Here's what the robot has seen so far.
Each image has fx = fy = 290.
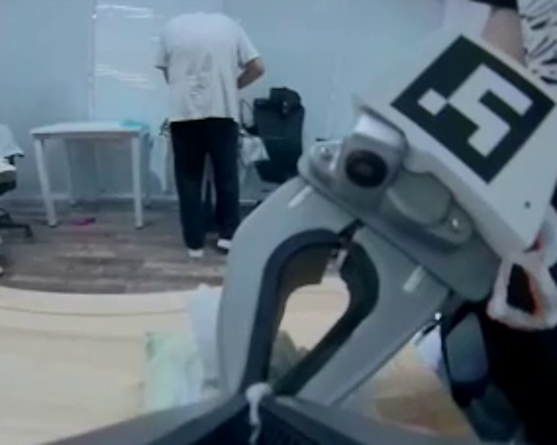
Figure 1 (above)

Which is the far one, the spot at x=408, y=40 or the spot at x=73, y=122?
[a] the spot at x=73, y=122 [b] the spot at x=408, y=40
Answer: [b]
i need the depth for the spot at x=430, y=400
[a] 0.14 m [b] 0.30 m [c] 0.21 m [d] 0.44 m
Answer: [c]
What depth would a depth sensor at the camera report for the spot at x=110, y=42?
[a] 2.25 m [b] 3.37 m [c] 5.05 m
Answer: [a]
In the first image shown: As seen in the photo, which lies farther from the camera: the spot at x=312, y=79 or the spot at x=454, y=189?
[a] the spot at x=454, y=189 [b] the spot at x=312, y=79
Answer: [b]
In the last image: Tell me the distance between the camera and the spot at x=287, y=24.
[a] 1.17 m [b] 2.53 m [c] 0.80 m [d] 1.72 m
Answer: [b]
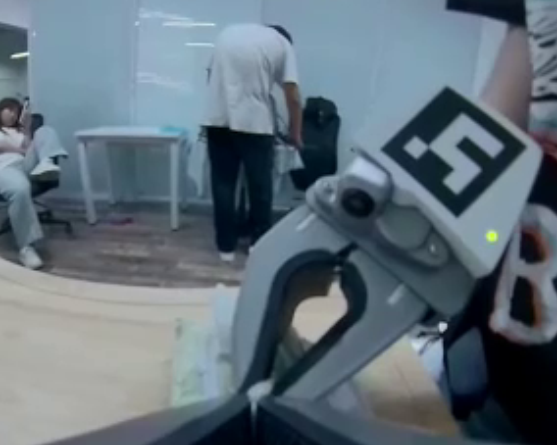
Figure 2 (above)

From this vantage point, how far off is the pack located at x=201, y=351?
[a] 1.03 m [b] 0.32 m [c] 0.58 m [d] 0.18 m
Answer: [d]
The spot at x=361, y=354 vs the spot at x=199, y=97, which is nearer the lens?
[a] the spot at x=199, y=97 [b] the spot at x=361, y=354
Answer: [b]
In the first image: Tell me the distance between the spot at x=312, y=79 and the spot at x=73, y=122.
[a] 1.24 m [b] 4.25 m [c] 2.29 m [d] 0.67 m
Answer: [c]
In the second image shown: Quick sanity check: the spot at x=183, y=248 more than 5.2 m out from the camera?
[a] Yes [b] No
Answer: [b]
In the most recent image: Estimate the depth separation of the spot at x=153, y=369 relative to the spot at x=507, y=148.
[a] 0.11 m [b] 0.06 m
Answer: [a]
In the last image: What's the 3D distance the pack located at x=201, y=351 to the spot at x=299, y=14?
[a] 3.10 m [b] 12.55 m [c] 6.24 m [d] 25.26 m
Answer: [a]
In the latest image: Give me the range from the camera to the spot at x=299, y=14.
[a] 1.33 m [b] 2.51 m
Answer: [b]
